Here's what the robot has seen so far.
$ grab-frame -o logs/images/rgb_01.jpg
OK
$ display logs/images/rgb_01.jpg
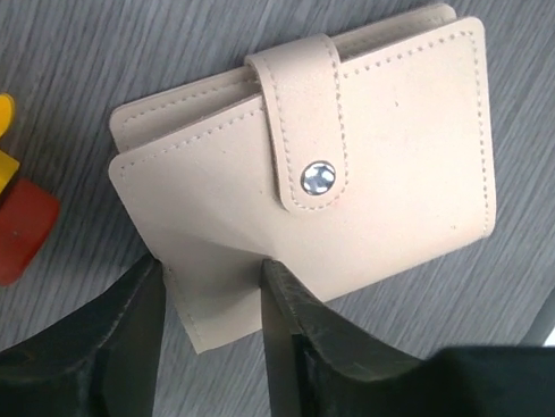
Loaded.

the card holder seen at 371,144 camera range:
14.2 centimeters.
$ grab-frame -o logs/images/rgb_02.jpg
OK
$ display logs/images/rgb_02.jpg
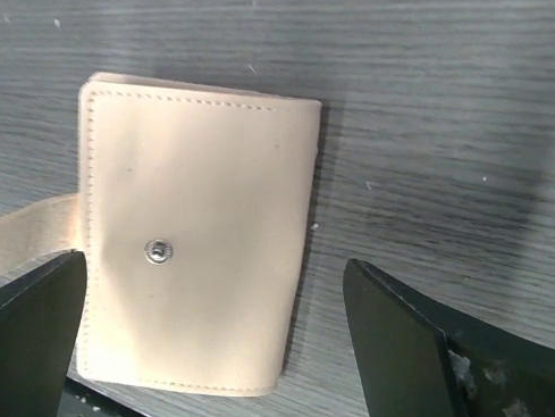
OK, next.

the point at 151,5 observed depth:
18.6 centimeters.
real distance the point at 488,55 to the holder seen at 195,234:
10.0 centimeters.
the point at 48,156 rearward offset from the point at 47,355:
10.8 centimeters.
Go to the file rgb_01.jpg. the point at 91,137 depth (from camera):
13.5 centimeters.
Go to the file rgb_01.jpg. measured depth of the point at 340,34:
14.5 centimeters.
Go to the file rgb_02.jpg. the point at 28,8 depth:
21.3 centimeters.
